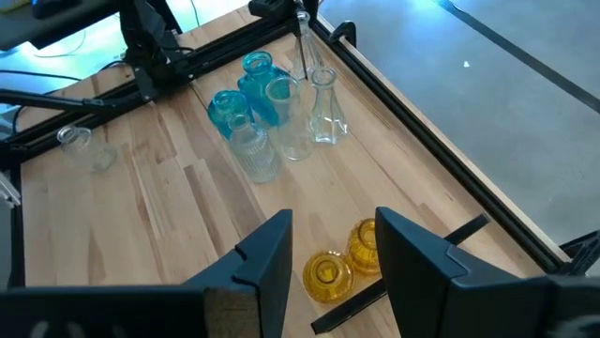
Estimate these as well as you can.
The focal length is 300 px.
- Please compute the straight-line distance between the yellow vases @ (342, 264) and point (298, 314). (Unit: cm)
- ~15.7 centimetres
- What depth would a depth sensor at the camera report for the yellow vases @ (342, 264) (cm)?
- ~33.9 centimetres
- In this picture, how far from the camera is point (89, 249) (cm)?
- ~53.5 centimetres
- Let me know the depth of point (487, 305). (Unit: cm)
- ~4.9 centimetres
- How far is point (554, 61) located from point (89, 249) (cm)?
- ~223.3 centimetres
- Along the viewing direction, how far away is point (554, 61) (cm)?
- ~167.6 centimetres
